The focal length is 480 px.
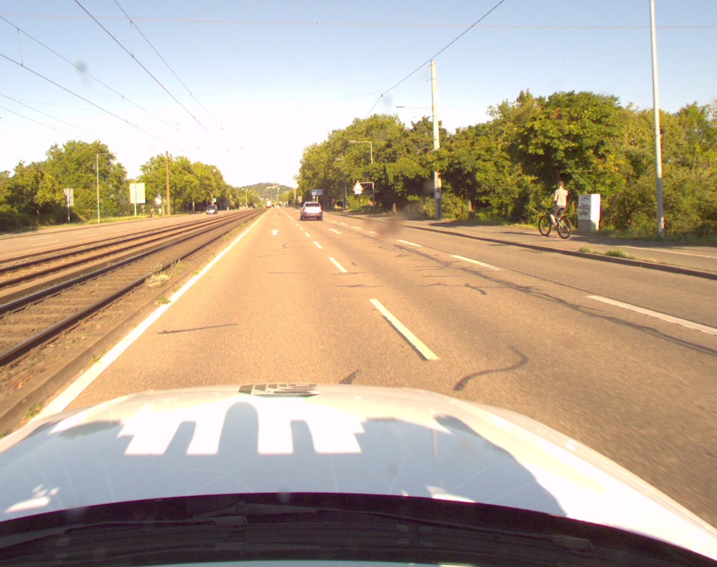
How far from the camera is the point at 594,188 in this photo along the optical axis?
69.5 ft

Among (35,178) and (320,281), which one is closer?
(320,281)

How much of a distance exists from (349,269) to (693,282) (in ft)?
20.5

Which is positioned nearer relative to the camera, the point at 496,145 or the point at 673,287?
the point at 673,287

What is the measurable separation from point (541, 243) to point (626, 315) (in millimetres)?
9934

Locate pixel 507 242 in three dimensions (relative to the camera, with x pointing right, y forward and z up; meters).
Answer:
(5.06, 18.03, 1.51)

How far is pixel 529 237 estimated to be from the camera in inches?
723

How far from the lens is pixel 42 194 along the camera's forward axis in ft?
132

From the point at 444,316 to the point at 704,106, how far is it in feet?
171

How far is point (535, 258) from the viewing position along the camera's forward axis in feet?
43.8

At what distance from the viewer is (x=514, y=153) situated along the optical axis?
21.3 meters

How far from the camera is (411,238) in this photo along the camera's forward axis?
2081 cm

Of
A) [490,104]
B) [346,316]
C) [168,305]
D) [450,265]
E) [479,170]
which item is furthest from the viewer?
[490,104]

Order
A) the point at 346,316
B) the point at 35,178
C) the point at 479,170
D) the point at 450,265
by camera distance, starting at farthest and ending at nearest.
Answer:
the point at 35,178 → the point at 479,170 → the point at 450,265 → the point at 346,316

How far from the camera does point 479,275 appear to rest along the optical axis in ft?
34.3

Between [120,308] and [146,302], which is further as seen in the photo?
[120,308]

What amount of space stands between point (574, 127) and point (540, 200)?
10.7 meters

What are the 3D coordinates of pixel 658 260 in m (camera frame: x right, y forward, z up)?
(6.34, 11.80, 0.61)

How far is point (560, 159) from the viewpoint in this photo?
2001 cm

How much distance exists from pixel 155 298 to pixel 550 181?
19287 millimetres

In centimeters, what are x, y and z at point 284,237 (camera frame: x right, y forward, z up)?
(-351, 2201, 211)

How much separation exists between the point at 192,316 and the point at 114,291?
350cm

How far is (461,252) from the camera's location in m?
14.9
